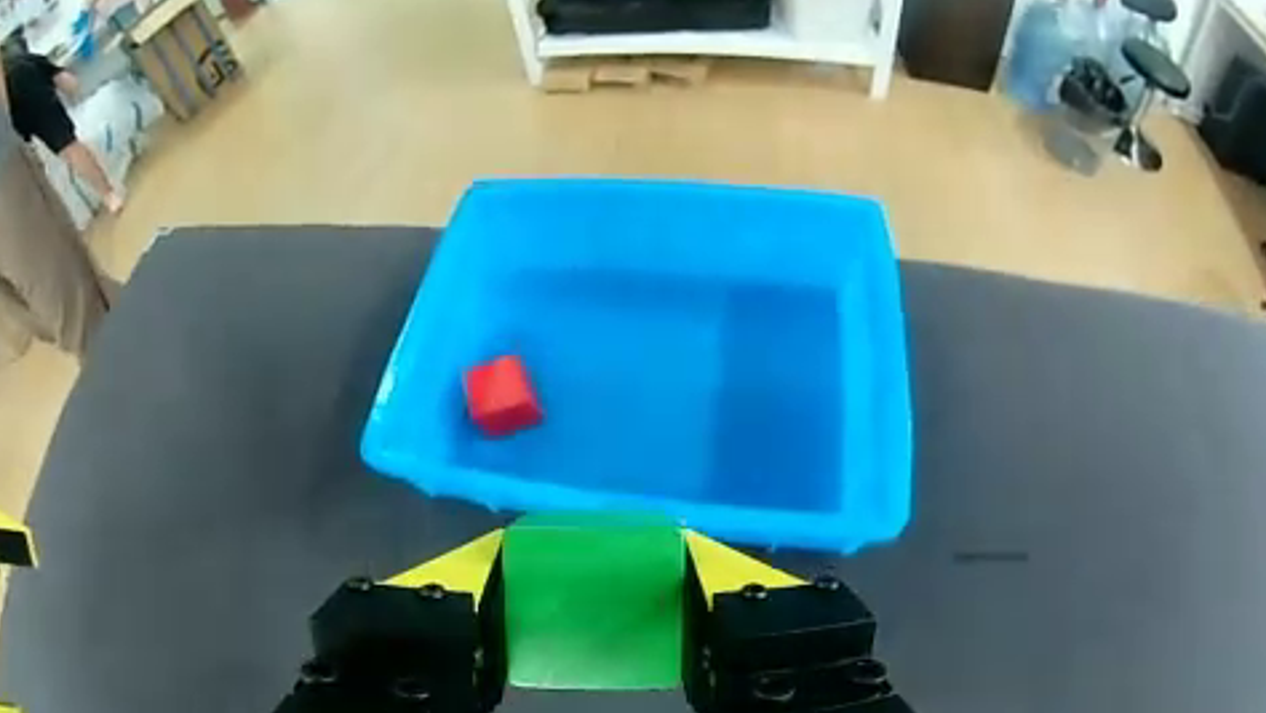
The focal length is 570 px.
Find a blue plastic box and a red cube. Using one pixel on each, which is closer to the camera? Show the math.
Blue plastic box: pixel (706, 335), depth ≈ 31.3 cm
Red cube: pixel (503, 407), depth ≈ 27.3 cm
Comparison: 27.3 < 31.3
Closer: red cube
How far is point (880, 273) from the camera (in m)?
0.240
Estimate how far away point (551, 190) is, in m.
0.293
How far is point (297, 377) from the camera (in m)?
0.344
